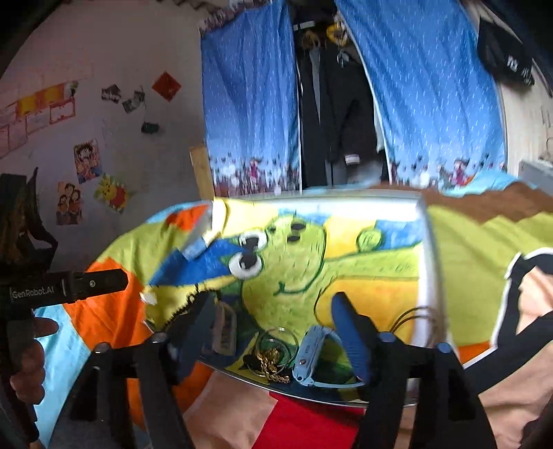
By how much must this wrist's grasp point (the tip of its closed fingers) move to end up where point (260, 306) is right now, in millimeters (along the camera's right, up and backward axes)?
(-16, -43, -120)

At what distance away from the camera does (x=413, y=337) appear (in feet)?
0.520

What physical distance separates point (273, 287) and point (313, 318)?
6.7 centimetres

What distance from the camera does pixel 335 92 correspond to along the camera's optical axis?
770 millimetres

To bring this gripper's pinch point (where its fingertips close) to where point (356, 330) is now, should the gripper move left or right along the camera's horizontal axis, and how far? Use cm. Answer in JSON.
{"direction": "right", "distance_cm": 3.5}

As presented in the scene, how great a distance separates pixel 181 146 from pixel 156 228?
204.7 centimetres

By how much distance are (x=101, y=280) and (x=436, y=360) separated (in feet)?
0.674

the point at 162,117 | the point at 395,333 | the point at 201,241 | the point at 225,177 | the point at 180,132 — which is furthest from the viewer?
the point at 180,132

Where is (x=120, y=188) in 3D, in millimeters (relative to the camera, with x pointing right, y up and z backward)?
(-1462, 506, -1615)

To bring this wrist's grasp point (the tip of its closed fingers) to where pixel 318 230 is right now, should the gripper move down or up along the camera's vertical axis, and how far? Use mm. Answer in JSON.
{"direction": "up", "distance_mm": 50}

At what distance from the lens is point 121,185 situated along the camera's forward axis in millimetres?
1617

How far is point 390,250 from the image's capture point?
234 mm

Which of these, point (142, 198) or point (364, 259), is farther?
point (142, 198)

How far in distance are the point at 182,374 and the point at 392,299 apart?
0.209 m

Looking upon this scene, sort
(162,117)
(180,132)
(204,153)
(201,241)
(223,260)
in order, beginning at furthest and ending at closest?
(180,132), (162,117), (204,153), (201,241), (223,260)

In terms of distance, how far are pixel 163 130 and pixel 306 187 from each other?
1.849m

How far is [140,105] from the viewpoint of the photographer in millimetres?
1568

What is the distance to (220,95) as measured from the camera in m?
1.013

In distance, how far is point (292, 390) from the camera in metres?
0.156

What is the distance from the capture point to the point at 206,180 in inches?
62.23

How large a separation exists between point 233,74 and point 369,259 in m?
1.205

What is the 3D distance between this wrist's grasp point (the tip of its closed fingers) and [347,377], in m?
0.113

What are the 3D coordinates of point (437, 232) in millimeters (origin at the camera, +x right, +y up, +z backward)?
(223, 11, -225)

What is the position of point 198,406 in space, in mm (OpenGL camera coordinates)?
(-83, -184, -172)

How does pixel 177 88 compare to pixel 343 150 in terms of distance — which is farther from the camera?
pixel 177 88

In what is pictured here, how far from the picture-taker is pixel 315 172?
3.338 feet
